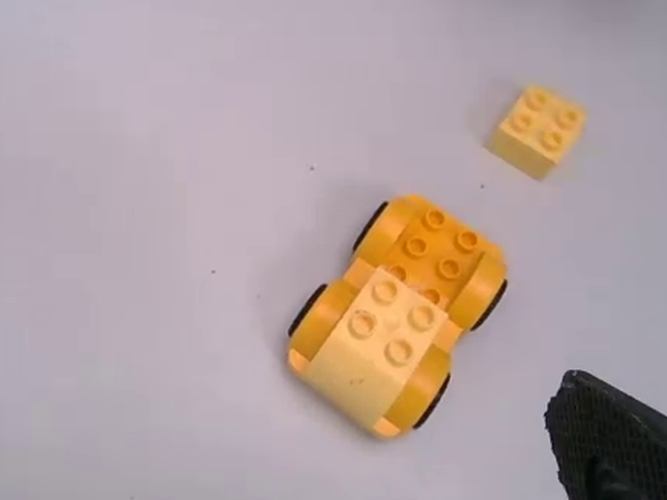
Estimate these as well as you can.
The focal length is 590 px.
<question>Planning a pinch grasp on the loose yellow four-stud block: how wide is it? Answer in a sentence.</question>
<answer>I'd put it at 0.033 m.</answer>
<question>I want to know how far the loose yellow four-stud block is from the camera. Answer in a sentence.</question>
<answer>It's roughly 0.282 m from the lens.</answer>
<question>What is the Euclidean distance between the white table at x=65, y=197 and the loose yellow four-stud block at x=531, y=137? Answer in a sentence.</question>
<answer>My estimate is 0.224 m.</answer>
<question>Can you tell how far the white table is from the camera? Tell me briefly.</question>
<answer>Roughly 0.281 m from the viewpoint.</answer>
